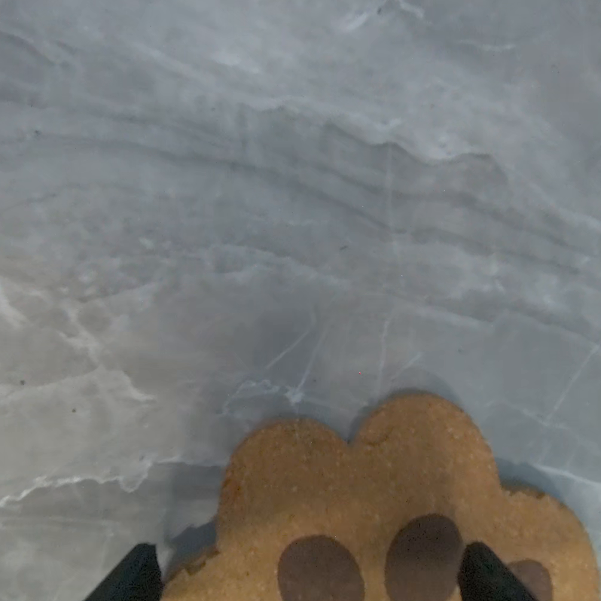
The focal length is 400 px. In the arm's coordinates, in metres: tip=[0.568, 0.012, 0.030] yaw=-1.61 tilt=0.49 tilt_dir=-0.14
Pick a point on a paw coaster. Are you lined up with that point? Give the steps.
Paw coaster: pixel (378, 485)
Where the gripper would land: (310, 546)
Offset right in the picture ≈ 0.017 m
Offset up in the picture ≈ 0.014 m
Picture right, in the arm's axes = (cos(yaw), sin(yaw)) = (cos(-1.61), sin(-1.61)) = (-0.039, -0.999)
Picture up, in the arm's axes = (-sin(yaw), cos(yaw)) = (0.999, -0.039)
Move = offset right × picture right + offset up × picture up = 0.017 × (-0.039, -0.999) + 0.014 × (0.999, -0.039) = (0.013, -0.018) m
Target = tip + move = (0.568, 0.012) + (0.013, -0.018) = (0.581, -0.006) m
Length of the move = √(0.013² + (-0.018)²) = 0.022 m
Lined up (within 0.02 m)? 0.022 ≥ 0.02, so no
